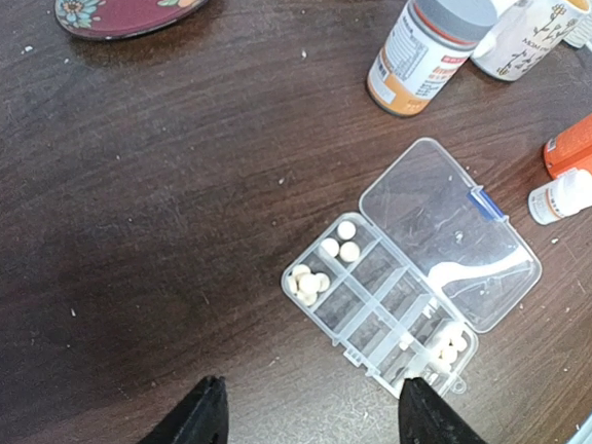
Prompt: Which side edge, right or left, would the yellow-lined mug @ column 538, row 22 leave the frame through if it took the shortest horizontal path out?
Response: right

Prompt: Which of the bottle @ column 571, row 193 or the yellow-lined mug @ column 538, row 22 has the larger y coordinate if y increases upward in the image?
Response: the yellow-lined mug

Prompt: In which direction, left or right, would the yellow-lined mug @ column 538, row 22 travel across the frame if it were taken away from the middle?
Response: right

Prompt: Would cropping away the left half of this picture keep the bottle @ column 571, row 193 in view?
Response: yes

